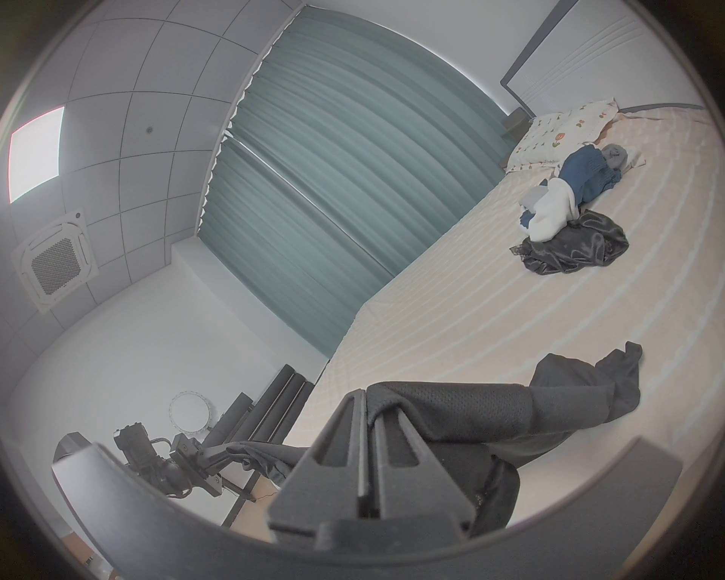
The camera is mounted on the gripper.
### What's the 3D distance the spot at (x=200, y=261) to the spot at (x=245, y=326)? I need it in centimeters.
119.1 centimeters.

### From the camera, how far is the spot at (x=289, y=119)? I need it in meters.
1.406 meters.

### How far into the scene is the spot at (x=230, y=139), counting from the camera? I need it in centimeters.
162.6 centimeters.

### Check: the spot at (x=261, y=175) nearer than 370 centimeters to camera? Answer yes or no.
Yes.

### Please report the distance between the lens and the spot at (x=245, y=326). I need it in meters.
2.358 meters.

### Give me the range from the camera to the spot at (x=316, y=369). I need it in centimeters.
262.2 centimeters.

